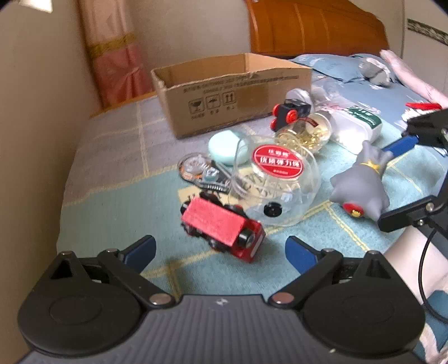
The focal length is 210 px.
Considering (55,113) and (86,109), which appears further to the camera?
(86,109)

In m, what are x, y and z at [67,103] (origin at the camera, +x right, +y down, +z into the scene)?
(-0.414, -0.225, 0.410)

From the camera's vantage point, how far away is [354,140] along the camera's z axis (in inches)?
8.99

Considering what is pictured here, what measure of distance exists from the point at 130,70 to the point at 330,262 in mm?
985

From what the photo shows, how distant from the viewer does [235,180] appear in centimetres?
16.1

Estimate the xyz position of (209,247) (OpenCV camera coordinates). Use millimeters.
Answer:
(-10, 48, 163)

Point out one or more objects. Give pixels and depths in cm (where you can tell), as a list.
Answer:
- red toy truck (222, 225): 12.4 cm
- red label (278, 162): 16.3 cm
- pale blue case (227, 147): 23.0 cm
- checked cloth (118, 201): 20.9 cm
- red-wheeled toy (289, 114): 23.5 cm
- small clear dispenser (203, 174)

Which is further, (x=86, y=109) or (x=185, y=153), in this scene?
(x=86, y=109)

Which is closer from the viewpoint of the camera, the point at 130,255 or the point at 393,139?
the point at 130,255

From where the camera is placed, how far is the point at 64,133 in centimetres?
37.8

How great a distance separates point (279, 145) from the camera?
0.183 metres

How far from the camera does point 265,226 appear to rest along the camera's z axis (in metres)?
0.173

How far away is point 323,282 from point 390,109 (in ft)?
3.047

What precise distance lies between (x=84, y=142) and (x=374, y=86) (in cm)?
129.7

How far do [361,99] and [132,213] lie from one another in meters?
0.910

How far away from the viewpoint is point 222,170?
0.722ft

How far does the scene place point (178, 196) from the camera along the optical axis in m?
0.210

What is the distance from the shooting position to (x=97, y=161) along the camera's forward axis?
0.880 feet
